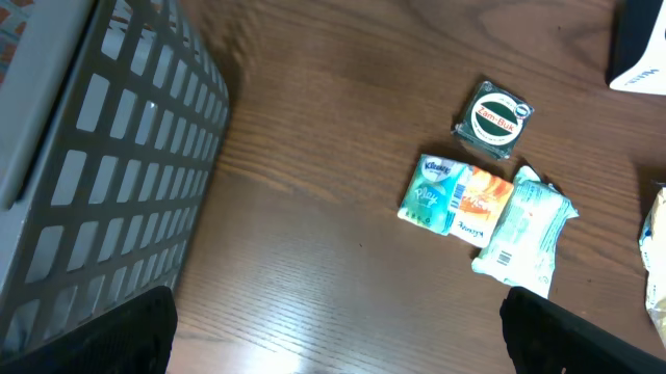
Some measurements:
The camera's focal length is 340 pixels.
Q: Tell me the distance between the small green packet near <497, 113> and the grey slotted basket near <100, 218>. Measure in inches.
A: 14.2in
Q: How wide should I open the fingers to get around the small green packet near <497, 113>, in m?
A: 0.063m
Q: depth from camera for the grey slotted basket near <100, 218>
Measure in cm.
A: 19.0cm
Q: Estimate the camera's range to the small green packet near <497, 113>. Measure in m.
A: 0.358m
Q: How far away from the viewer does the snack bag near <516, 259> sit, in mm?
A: 347mm
